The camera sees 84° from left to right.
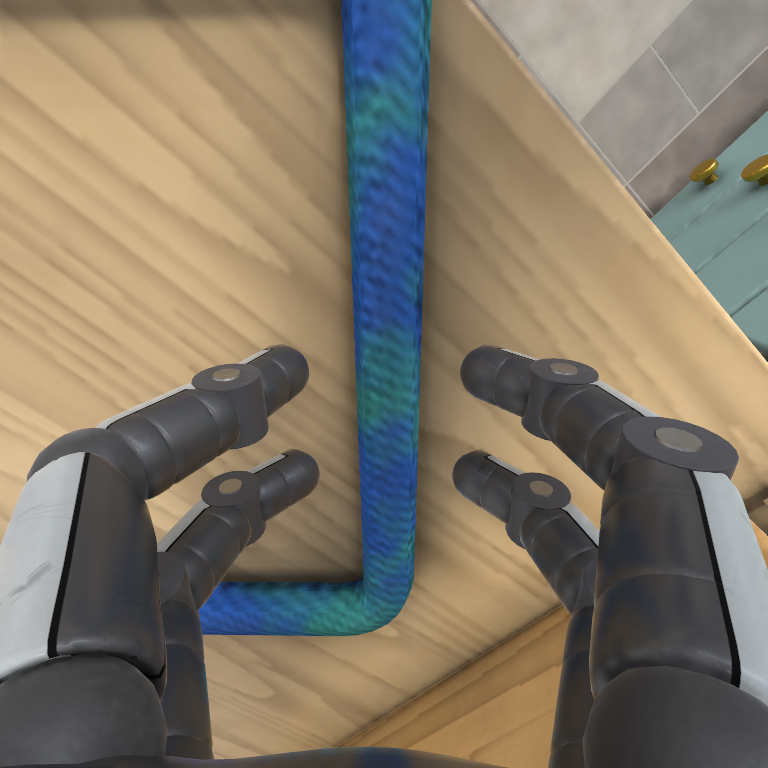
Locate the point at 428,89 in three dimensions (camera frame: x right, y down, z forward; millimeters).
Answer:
(14, -90, 131)

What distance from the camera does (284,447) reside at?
0.204m

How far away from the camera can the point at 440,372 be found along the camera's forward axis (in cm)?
18.6

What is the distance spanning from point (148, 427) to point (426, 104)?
12.1cm

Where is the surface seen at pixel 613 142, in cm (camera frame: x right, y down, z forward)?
(43.3, -45.5, 80.6)

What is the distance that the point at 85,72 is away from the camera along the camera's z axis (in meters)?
0.142

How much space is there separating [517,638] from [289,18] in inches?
12.13

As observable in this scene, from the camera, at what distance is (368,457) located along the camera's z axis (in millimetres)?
178

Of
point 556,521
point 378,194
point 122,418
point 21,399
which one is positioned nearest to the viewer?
point 122,418

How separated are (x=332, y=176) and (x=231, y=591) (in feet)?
0.685

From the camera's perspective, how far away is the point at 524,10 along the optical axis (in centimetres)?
72.6

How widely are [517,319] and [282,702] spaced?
298mm

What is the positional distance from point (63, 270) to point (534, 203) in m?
0.184

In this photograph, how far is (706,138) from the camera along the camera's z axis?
0.800 metres

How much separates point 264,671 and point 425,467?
19.0 centimetres

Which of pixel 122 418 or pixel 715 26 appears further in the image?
pixel 715 26

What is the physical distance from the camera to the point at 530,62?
2.481 feet

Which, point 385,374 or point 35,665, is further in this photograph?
point 385,374

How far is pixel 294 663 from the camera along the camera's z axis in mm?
274

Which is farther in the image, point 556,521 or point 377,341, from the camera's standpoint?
point 377,341

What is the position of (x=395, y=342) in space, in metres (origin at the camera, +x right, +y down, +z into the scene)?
(0.004, -0.015, 0.154)

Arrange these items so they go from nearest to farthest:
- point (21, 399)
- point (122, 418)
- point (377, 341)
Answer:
point (122, 418)
point (377, 341)
point (21, 399)

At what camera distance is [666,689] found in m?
0.039
